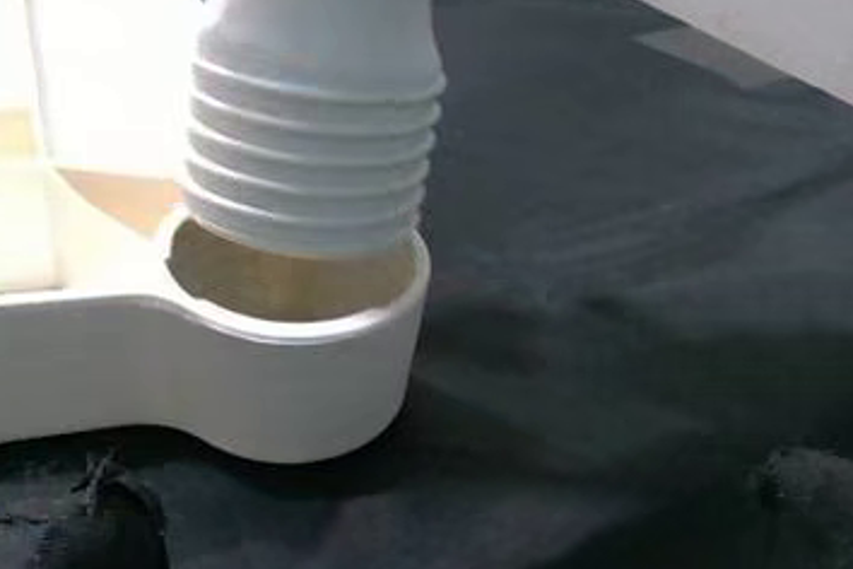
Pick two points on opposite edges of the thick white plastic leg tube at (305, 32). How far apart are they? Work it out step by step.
True span ≈ 3.6 cm
Edges: (206, 25), (432, 43)
Span in the image = √((432 − 206)² + (43 − 25)²) = 227 px
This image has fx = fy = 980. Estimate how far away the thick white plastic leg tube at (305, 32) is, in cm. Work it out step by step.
Depth = focal length × true span / span in the image = 980 × 3.6 / 227 = 15.5 cm
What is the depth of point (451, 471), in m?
0.194
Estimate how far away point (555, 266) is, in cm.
25.5
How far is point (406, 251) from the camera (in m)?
0.184
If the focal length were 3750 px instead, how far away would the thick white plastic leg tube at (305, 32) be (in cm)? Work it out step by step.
Depth = focal length × true span / span in the image = 3750 × 3.6 / 227 = 59.5 cm
